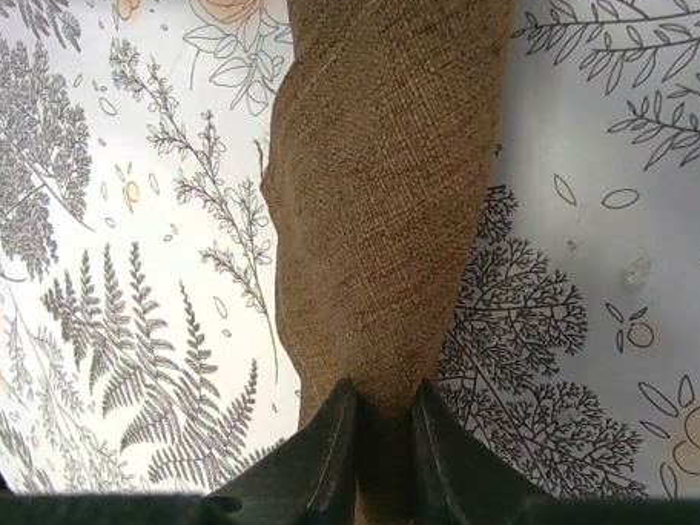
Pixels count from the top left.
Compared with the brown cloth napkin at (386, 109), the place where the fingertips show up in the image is lower.
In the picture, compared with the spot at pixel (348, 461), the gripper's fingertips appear higher.
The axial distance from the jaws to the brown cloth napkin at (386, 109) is 0.8 in.
